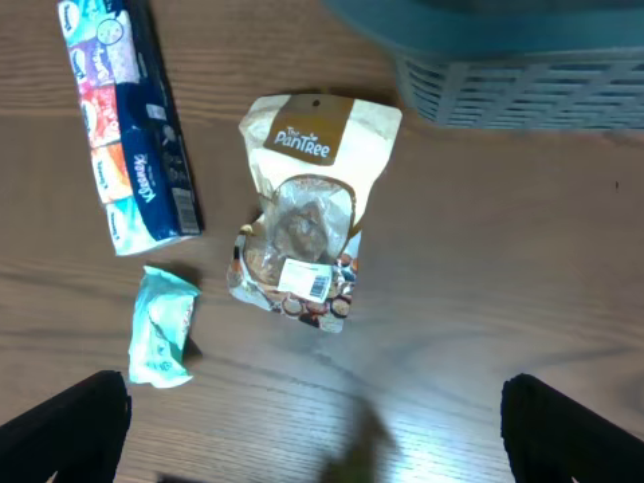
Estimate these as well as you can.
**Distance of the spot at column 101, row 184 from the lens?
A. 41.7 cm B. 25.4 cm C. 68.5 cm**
A

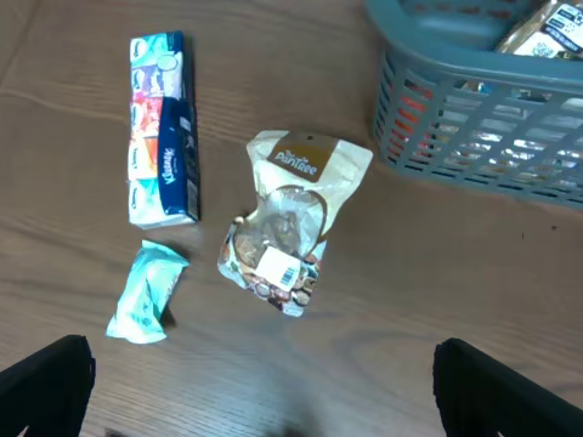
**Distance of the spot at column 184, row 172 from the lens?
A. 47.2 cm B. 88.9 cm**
A

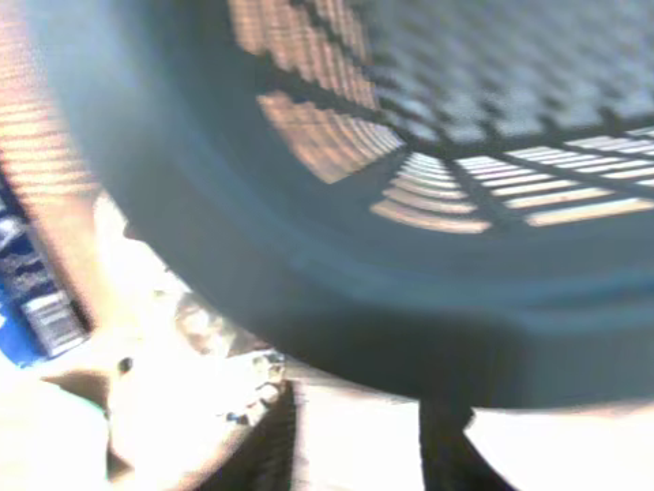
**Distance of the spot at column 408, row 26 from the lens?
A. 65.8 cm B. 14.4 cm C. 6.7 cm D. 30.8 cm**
D

